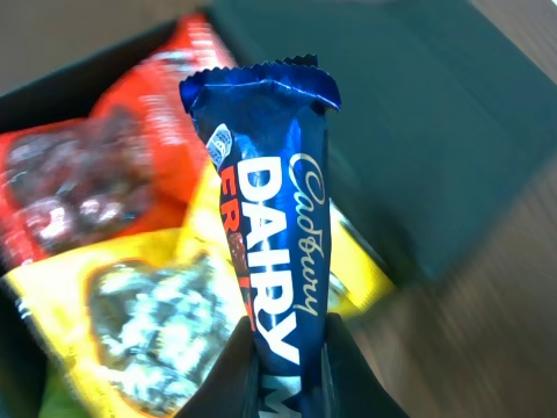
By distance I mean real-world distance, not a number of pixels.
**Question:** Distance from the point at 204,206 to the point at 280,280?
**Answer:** Estimated: 12.6cm.

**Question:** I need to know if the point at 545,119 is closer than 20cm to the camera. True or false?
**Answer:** False.

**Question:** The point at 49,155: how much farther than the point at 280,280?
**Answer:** by 12.7cm

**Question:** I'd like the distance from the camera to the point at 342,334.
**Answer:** Roughly 7.6cm.

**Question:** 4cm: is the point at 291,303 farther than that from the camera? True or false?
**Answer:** True.

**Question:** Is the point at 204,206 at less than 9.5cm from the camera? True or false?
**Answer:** False.

